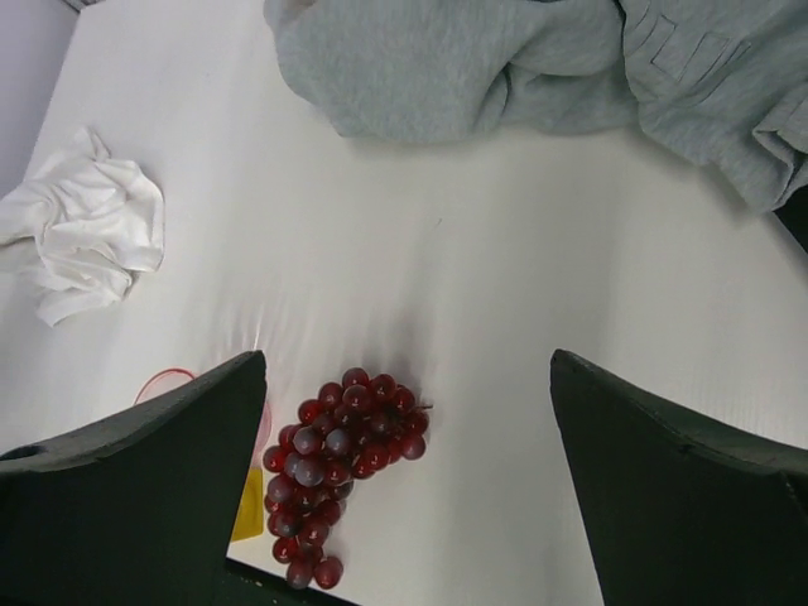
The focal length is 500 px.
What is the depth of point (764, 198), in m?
0.30
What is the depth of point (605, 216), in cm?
37.0
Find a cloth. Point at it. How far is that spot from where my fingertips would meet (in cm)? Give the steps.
Where the fingertips would meet: at (405, 362), depth ≈ 14.9 cm
Cloth: at (82, 224), depth ≈ 55.3 cm
Ahead = object depth - fingertip depth = 55.3 - 14.9 = 40.4 cm
Right of the fingertips ≈ -36.9 cm
Down from the fingertips ≈ -11.0 cm
Distance = √(ahead² + right² + down²) = √(40.4² + (-36.9)² + (-11.0)²) = 55.8 cm
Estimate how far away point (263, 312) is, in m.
0.49
